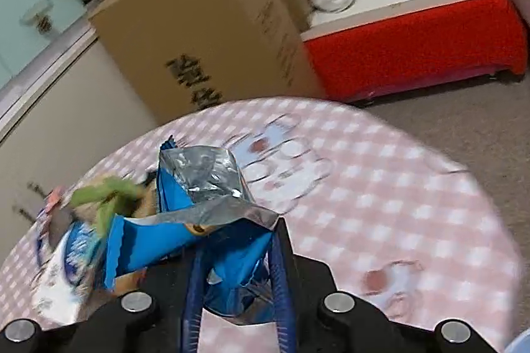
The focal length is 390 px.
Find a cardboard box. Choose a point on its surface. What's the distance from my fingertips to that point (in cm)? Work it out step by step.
Where the fingertips would meet: pixel (241, 239), depth ≈ 12.9 cm
Cardboard box: pixel (199, 32), depth ≈ 95.8 cm
Ahead = object depth − fingertip depth = 95.8 − 12.9 = 82.9 cm
Right of the fingertips ≈ -10.1 cm
Down from the fingertips ≈ -29.5 cm
Straight-line distance = √(ahead² + right² + down²) = √(82.9² + (-10.1)² + (-29.5)²) = 88.6 cm
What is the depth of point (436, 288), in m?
0.19
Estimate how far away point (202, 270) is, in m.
0.10
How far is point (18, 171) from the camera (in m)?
0.80
